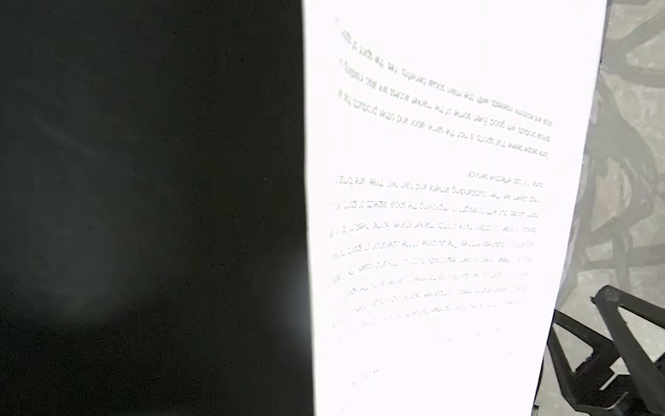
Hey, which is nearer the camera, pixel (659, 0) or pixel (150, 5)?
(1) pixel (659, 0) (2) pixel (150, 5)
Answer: (2)
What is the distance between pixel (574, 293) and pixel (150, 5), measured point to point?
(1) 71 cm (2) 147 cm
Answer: (1)
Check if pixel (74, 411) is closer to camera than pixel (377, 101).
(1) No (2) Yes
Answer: (2)
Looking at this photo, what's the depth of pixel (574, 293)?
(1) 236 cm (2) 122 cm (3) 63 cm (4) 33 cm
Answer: (3)
